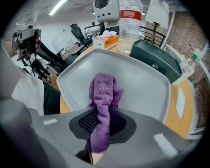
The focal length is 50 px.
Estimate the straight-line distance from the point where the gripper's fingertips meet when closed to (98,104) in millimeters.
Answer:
19

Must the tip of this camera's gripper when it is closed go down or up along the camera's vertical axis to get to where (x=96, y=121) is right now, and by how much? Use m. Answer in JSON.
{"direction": "down", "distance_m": 0.029}

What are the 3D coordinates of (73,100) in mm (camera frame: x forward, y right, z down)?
(126, -93, 53)

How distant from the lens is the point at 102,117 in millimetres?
82

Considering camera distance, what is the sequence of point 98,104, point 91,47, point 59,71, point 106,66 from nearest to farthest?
point 98,104 < point 106,66 < point 91,47 < point 59,71

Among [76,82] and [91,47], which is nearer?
[76,82]

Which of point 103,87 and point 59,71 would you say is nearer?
point 103,87

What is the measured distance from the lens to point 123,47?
0.227 meters

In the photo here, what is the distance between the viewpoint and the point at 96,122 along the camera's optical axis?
0.276 ft

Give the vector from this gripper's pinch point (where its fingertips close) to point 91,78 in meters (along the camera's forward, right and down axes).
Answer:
(0.054, -0.037, -0.065)

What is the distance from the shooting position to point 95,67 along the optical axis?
18.6 centimetres

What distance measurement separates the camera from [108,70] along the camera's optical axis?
0.173 metres

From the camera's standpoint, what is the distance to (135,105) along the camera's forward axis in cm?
11.0

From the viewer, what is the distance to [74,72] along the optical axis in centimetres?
18.2

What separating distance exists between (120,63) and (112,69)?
0.168ft

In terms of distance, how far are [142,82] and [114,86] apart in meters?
0.107

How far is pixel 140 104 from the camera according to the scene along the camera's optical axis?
108 millimetres

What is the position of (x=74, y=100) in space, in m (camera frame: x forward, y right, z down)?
(0.127, -0.086, 0.054)

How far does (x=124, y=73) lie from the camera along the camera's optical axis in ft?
0.529

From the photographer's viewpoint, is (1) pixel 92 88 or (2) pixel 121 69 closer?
(1) pixel 92 88

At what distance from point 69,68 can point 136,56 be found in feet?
0.982

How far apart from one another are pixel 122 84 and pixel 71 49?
365.9 cm

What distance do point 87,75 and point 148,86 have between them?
0.209 m

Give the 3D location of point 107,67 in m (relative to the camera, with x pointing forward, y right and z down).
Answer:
(0.182, 0.010, -0.058)

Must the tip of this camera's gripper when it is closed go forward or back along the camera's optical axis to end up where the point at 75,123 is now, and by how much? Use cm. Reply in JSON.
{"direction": "back", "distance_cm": 6.4}

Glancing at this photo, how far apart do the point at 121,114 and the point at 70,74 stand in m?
0.219

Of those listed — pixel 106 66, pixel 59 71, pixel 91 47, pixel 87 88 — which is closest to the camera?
pixel 87 88
